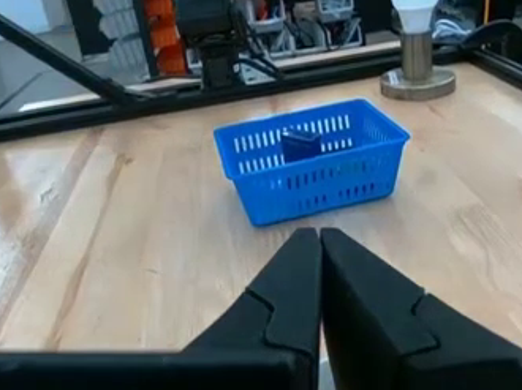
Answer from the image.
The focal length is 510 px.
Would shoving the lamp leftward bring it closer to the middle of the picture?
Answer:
Yes
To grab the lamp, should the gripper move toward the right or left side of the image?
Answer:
Right
